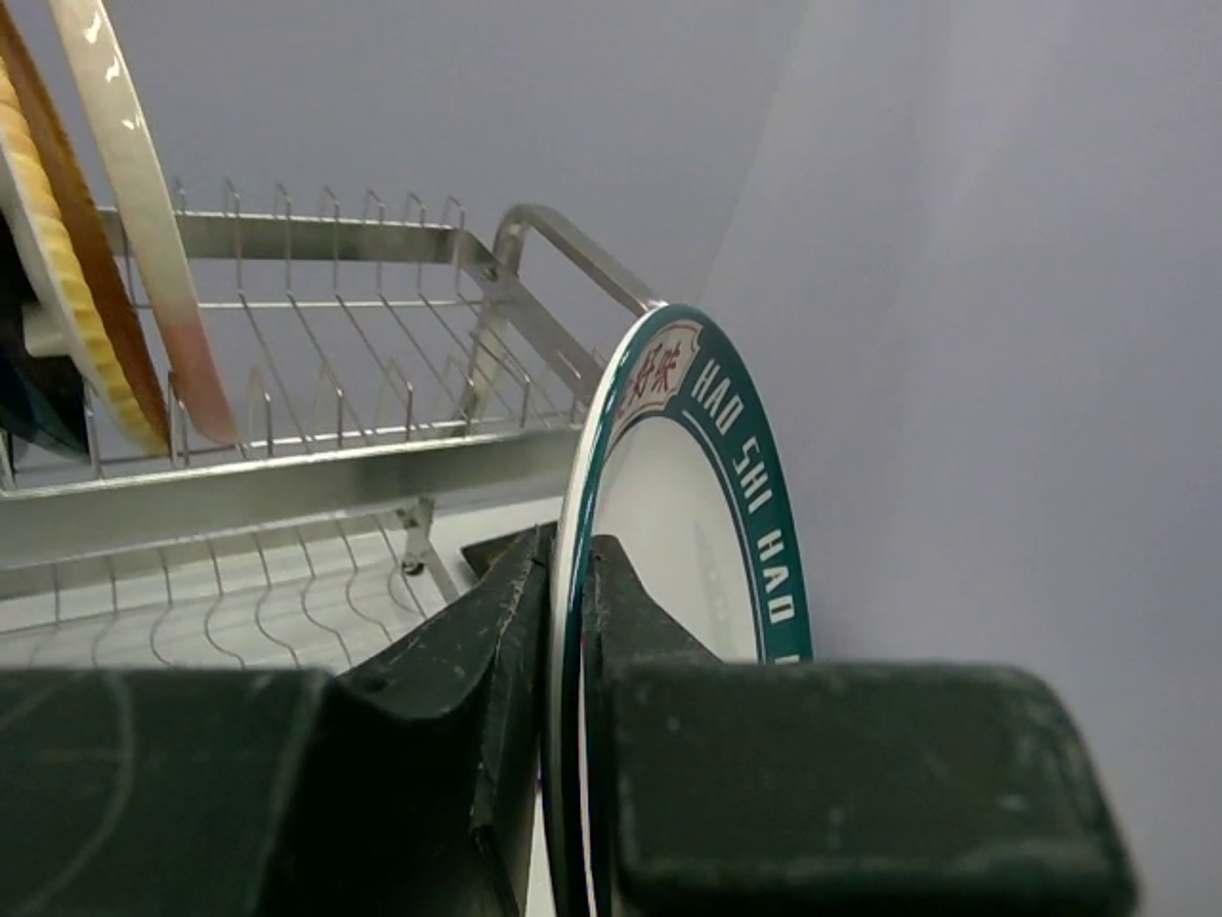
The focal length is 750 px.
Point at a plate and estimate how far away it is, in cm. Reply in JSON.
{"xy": [96, 58], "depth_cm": 23.8}
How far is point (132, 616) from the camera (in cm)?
58.6
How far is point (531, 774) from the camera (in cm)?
10.1
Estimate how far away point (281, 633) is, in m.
0.611
